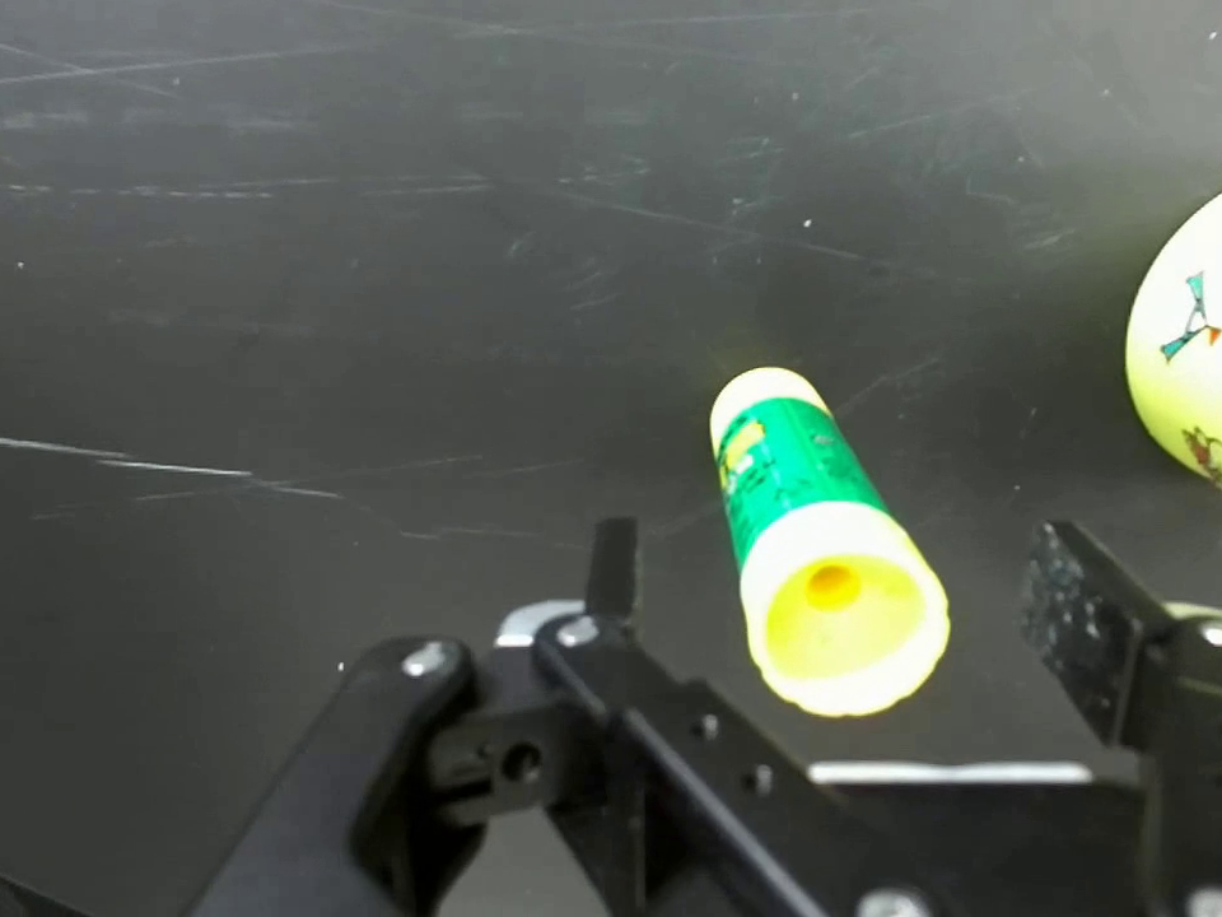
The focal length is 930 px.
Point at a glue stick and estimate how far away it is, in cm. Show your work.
Pixel: (844, 600)
Opposite edges: (739, 589), (880, 499)
Size in pixels = sqrt((880 - 739)^2 + (589 - 499)^2) = 167 px
True size: about 2.8 cm
Distance = focal length * true size / size in pixels = 930 * 2.8 / 167 = 15.6 cm
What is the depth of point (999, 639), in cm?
27.6
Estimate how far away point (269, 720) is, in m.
0.281
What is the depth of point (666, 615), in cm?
27.1
